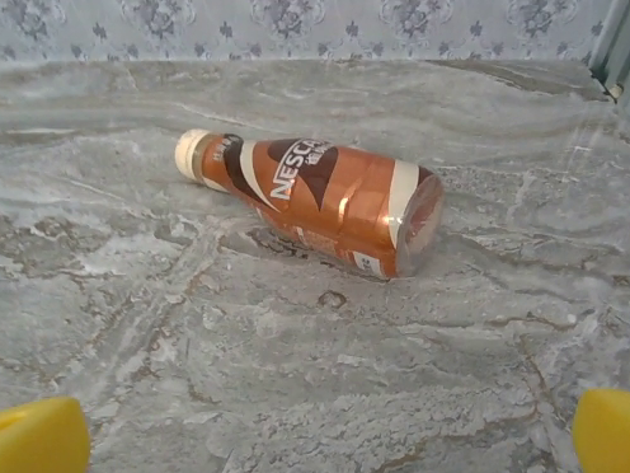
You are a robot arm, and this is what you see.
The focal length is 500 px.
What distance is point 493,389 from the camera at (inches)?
It's 8.9 in away.
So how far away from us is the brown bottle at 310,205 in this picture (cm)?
Looks like 23.3 cm.
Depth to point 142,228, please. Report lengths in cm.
Point 142,228 sits about 29.9 cm away.
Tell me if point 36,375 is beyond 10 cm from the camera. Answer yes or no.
yes
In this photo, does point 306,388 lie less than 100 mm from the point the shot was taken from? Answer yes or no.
no
